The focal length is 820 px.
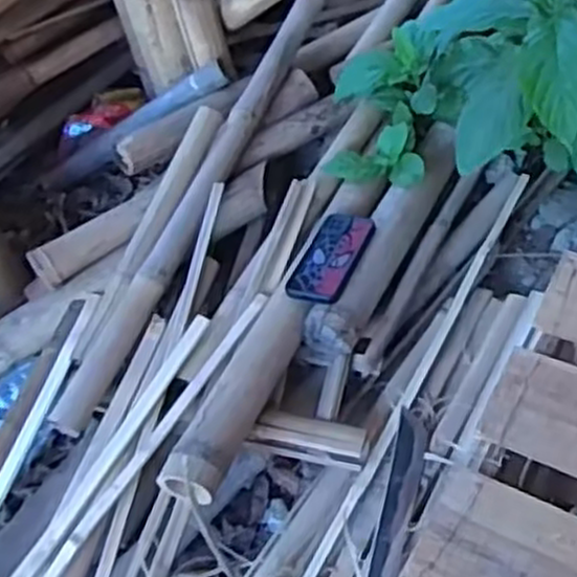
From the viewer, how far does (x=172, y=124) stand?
1.41 metres

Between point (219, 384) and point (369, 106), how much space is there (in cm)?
55.7

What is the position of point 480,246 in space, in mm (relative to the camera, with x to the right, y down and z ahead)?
(300, -65, 1259)

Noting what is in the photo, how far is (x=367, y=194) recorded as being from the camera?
1294 millimetres

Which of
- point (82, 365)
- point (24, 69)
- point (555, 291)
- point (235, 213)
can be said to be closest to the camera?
point (555, 291)

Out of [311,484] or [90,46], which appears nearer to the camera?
[311,484]

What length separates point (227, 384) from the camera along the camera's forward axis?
1.09 metres

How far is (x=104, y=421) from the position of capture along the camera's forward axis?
1.15 m

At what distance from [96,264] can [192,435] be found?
0.40 meters

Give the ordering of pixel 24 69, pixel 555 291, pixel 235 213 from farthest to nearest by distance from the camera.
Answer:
1. pixel 24 69
2. pixel 235 213
3. pixel 555 291

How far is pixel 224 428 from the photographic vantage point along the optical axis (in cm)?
104.7

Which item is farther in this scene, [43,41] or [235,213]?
[43,41]

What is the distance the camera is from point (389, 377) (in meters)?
1.19

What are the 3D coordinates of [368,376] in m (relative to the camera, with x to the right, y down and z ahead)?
(0.115, 0.124, 1.178)

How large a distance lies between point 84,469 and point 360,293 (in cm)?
41.4

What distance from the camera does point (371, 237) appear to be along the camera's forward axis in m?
1.19

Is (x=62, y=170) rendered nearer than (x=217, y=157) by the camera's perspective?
No

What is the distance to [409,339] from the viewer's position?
4.033 feet

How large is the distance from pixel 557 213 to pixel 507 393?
718 mm

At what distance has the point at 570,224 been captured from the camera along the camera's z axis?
130.6 cm

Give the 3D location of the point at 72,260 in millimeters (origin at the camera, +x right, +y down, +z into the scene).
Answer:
(-321, -47, 1309)

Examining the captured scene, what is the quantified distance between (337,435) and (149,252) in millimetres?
400

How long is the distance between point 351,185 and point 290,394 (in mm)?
341
